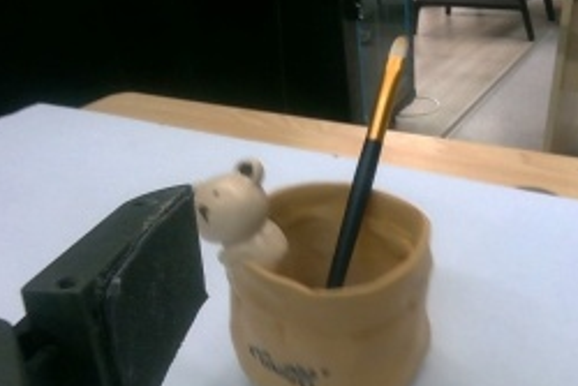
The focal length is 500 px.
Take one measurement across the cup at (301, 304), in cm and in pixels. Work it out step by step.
True size ≈ 7.5 cm
Edges: (233, 302), (427, 308)
Size in the image = √((427 − 233)² + (308 − 302)²) = 194 px
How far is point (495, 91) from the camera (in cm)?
237.4
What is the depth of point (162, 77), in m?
1.447
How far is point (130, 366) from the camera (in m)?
0.072
